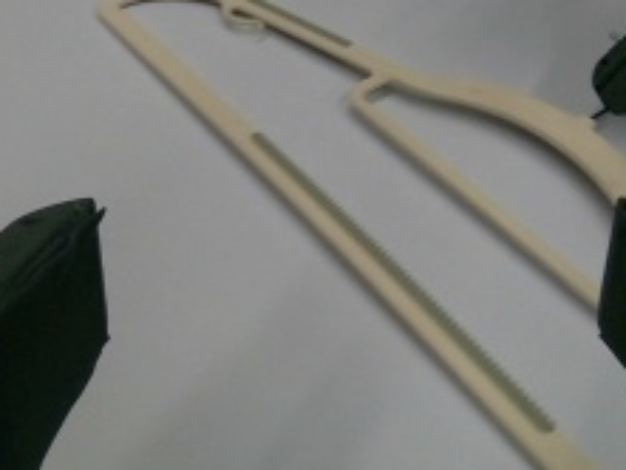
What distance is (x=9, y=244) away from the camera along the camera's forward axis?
0.079 metres

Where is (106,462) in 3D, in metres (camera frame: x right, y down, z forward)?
(-0.055, 0.061, 0.165)

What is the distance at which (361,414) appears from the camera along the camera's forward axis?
7.12 inches

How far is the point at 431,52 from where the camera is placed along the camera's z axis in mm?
304

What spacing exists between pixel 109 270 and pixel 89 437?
0.184ft

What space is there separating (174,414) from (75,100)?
14.8cm

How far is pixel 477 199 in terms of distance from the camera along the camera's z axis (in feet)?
0.784

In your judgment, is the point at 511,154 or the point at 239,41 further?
the point at 239,41

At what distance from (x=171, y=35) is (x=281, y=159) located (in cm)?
10.4

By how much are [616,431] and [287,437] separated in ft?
0.316

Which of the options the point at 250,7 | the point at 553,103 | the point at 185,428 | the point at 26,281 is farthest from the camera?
the point at 250,7

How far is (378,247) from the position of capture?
0.218 meters

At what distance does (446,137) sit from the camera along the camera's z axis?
264 mm

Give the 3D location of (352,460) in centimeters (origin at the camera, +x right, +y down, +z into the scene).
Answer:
(1.1, 6.1, 17.3)

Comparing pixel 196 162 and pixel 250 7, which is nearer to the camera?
pixel 196 162

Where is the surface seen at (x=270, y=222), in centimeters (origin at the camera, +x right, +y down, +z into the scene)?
(-1.6, -0.5, 22.4)

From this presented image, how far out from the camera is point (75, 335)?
0.085m

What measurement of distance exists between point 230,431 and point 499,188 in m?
0.142

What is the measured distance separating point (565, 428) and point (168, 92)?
19.8 centimetres

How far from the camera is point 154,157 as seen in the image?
23.8cm

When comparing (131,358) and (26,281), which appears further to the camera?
(131,358)

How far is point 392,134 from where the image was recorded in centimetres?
25.8

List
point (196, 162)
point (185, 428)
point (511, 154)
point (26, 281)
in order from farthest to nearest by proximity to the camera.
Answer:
point (511, 154), point (196, 162), point (185, 428), point (26, 281)
